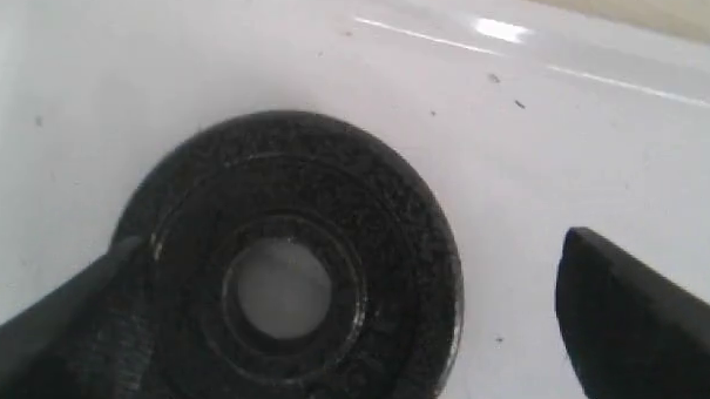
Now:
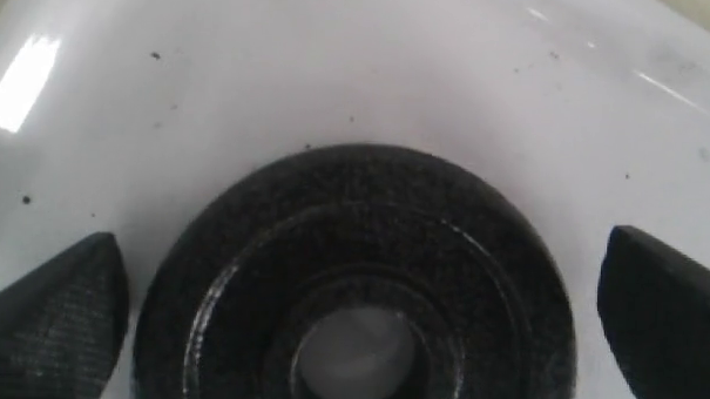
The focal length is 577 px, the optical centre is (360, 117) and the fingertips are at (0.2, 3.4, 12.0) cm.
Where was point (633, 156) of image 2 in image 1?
[436, 97]
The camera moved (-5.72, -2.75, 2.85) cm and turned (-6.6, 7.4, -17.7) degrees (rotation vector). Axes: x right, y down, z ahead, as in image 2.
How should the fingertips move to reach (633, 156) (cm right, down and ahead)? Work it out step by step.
Same point in image 1: (436, 97)
Lens distortion: small
Without the rotation = (436, 97) rotated by (6.6, -7.4, 17.7) degrees = (375, 44)
Shift in x = 375 - 633 = -258 px
Pixels from centre = 375 - 360 = 15 px
Depth = (focal length · move right - pixels from centre · move ahead) / shift = (577 · (-5.72) - 15 · 2.85) / (-258) = (-3300.44 - 42.75) / (-258) = -3343.19 / (-258) = 13.0 cm
Right of the camera = (x - centre x) · depth / focal length = (633 - 360) · 13.0 / 577 = 6.2 cm
Down from the camera = (y - centre y) · depth / focal length = (156 - 117) · 13.0 / 577 = 0.9 cm
From the fingertips = (right, down, depth) - fingertips = (6.2, 0.9, 13.0) - (0.2, 3.4, 12.0) = (6.0, -2.5, 1.0) cm
Between the fingers? no
